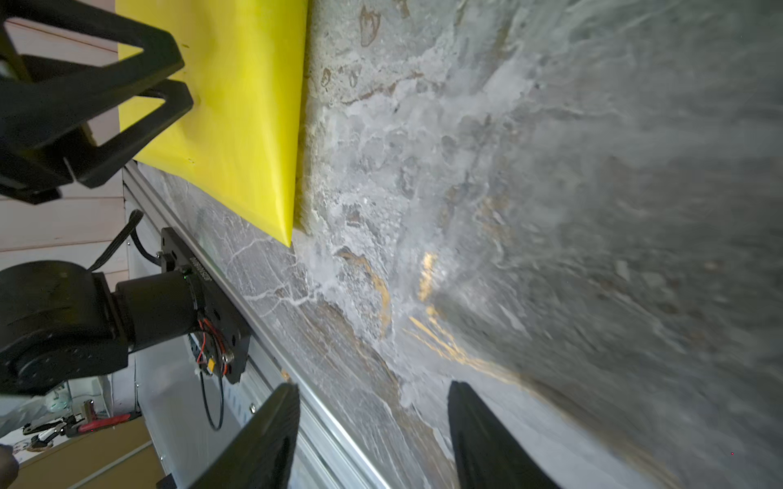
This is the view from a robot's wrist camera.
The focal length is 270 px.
Query: What lateral offset separates the yellow folded raincoat at pixel column 237, row 106 from the gripper's fingertips? Report lengths in cm.
Result: left 8.9 cm
Query: How far is the yellow folded raincoat at pixel column 237, row 106 from the tool's pointing line, up or down, in the wrist camera image? Report lengths in cm.
Result: up 8.2 cm
Query: fingertips to the yellow folded raincoat at pixel column 237, row 106, forward component along the tool axis only? Report lengths in cm.
Result: 12.2 cm
